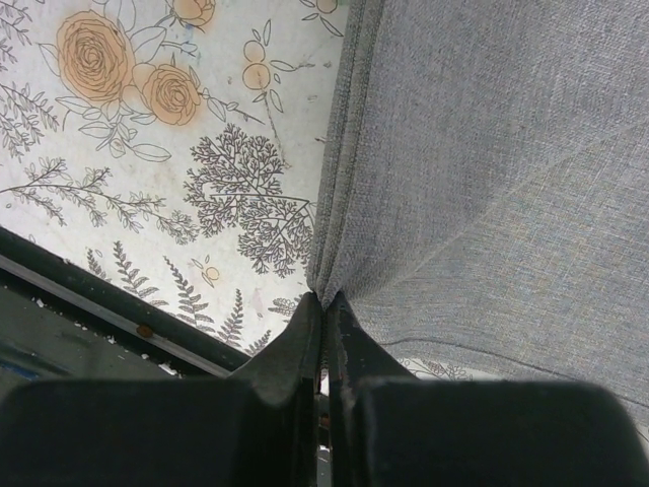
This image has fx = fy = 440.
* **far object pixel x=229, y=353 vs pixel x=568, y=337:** pixel x=229, y=353
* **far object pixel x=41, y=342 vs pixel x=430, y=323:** pixel x=41, y=342
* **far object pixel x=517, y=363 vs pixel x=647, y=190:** pixel x=517, y=363
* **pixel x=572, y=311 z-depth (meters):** 0.201
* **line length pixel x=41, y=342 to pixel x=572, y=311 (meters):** 0.307
